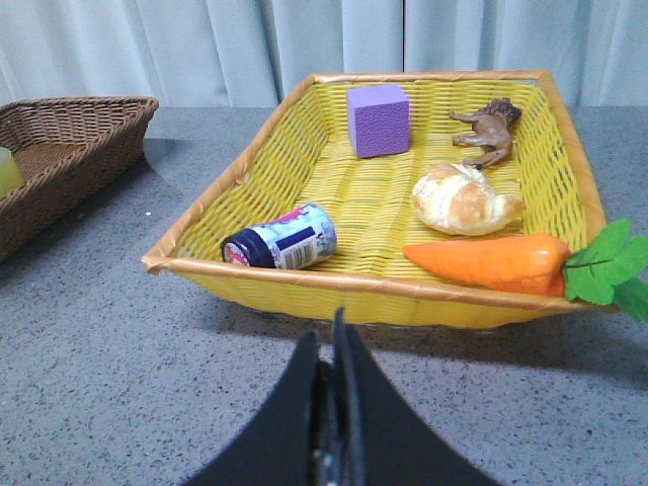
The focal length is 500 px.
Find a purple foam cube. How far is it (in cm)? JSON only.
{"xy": [377, 119], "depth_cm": 53.8}
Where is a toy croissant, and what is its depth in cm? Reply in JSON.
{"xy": [465, 198], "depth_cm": 40.2}
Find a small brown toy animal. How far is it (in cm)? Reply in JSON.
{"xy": [487, 130], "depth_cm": 52.8}
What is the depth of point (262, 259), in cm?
35.4
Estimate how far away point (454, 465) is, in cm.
6.4
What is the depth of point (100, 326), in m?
0.38
